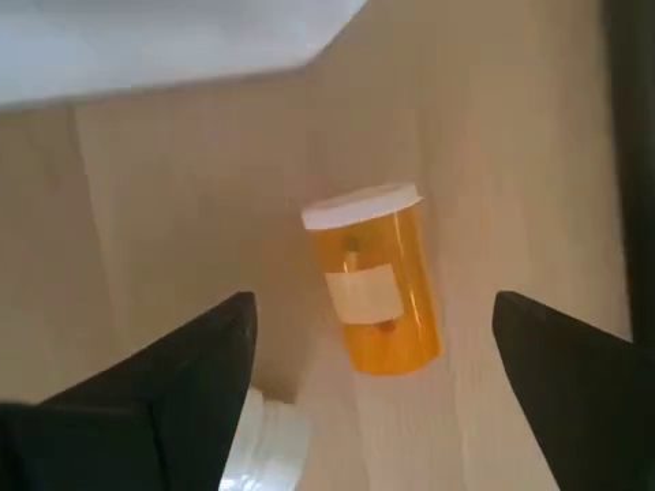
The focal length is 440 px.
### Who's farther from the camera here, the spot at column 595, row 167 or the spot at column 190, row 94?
Measured from the camera, the farther of the spot at column 595, row 167 and the spot at column 190, row 94 is the spot at column 595, row 167.

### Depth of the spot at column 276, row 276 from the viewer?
From the lens, the spot at column 276, row 276 is about 7.3 inches away.

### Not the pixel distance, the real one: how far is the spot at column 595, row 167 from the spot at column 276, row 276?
Taking depth into account, the spot at column 595, row 167 and the spot at column 276, row 276 are 6.0 inches apart.

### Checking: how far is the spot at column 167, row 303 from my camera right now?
From the viewpoint of this photo, the spot at column 167, row 303 is 7.1 inches away.

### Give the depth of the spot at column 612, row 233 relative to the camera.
In camera coordinates, the spot at column 612, row 233 has a depth of 8.2 inches.

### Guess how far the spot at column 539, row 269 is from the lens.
Along the camera's viewing axis, the spot at column 539, row 269 is 7.9 inches out.

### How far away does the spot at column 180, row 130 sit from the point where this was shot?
The z-distance from the camera to the spot at column 180, row 130 is 6.9 inches.

